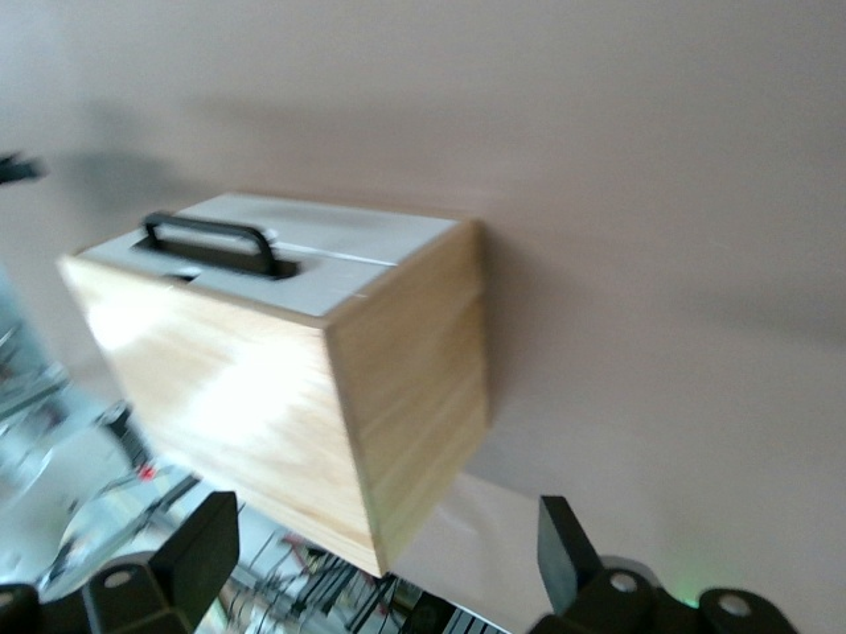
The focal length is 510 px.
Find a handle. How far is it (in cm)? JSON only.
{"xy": [262, 263], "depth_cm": 39.3}
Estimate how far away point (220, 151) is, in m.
0.61
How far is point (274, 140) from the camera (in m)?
0.55
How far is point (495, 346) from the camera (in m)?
0.52
